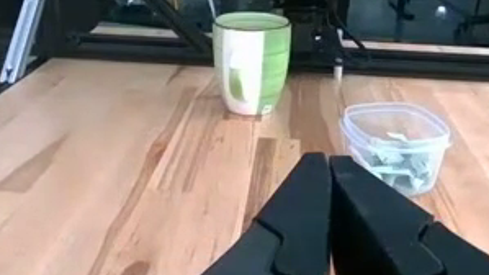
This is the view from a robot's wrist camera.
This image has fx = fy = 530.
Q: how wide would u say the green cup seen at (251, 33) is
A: roughly 3.2 inches
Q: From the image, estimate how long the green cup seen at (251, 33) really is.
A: roughly 4.7 inches
